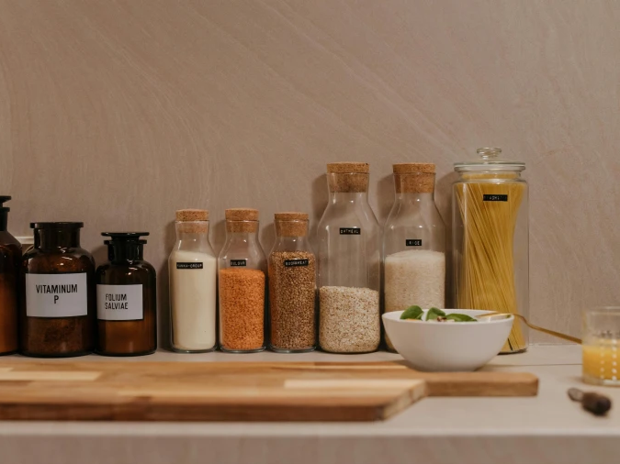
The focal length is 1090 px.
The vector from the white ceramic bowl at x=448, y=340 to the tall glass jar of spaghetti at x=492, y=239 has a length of 0.24 meters.
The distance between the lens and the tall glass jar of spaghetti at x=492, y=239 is 1.58 meters.
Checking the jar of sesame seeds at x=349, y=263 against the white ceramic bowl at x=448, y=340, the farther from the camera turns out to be the jar of sesame seeds.
